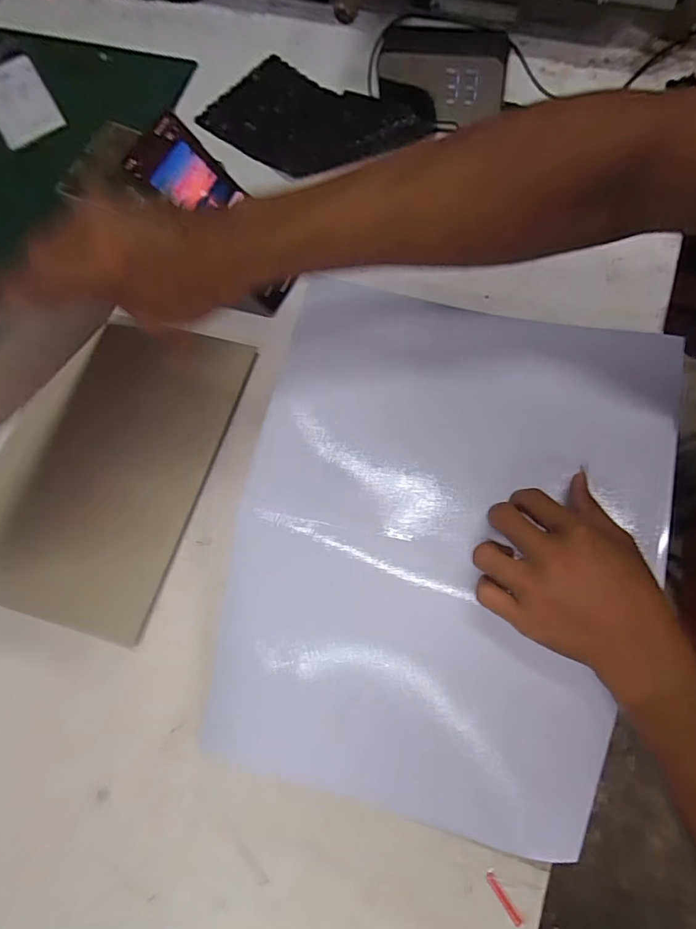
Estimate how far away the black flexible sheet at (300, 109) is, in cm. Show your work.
Edges: (195, 120), (434, 130)
True span ≈ 28.5 cm
Span in the image = √((434 − 195)² + (130 − 120)²) = 239 px
Focal length ≈ 460 px
Distance from the camera = focal length × true span ÷ span in the image = 460 × 28.5 ÷ 239 = 54.9 cm
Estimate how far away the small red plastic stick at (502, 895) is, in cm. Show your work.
Edges: (487, 871), (521, 926)
True span ≈ 4.8 cm
Span in the image = √((521 − 487)² + (926 − 871)²) = 65 px
Distance from the camera = focal length × true span ÷ span in the image = 460 × 4.8 ÷ 65 = 34.0 cm
